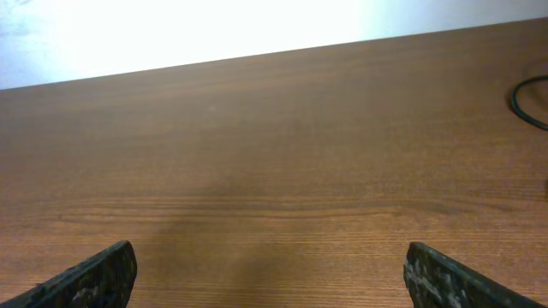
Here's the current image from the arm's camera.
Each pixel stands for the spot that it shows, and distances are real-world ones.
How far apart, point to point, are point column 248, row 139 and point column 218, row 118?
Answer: Approximately 8.2 cm
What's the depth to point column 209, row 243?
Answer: Approximately 27.3 cm
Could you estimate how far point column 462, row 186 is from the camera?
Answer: Approximately 27.4 cm
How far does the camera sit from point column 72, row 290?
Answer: Approximately 6.5 cm
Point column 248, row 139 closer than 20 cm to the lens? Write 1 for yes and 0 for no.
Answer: 0
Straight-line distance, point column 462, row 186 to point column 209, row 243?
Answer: Approximately 25.7 cm
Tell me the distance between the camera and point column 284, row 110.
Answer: Approximately 42.6 cm
